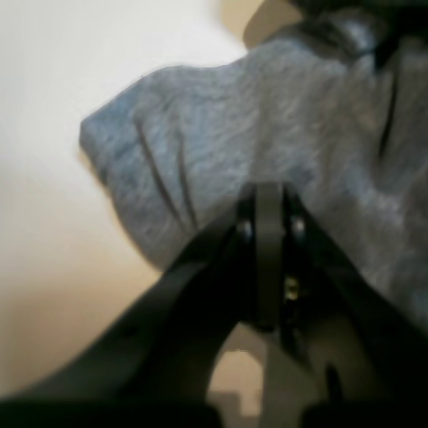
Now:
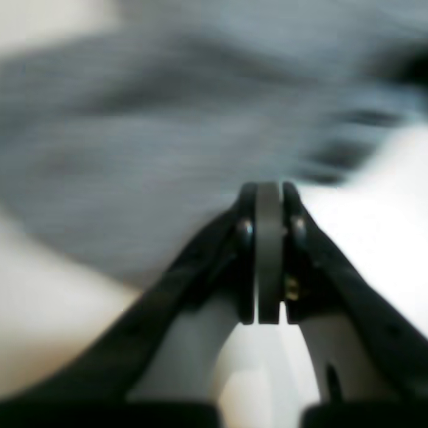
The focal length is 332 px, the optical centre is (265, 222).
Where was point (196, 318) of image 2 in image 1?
on the gripper
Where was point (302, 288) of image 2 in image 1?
on the gripper
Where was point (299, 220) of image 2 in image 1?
on the gripper
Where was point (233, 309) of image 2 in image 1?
on the gripper
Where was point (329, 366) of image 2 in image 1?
on the gripper
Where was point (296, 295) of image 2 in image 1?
on the gripper
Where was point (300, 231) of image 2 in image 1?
on the gripper
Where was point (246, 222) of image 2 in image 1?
on the gripper
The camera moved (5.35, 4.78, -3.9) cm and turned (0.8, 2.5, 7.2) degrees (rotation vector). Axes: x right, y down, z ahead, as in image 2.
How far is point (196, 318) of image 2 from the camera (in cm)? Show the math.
In image 1: it moves with the camera, so can't triangulate
Depth ≈ 7.4 cm
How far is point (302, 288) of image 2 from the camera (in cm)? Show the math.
In image 1: it moves with the camera, so can't triangulate
Depth ≈ 9.3 cm
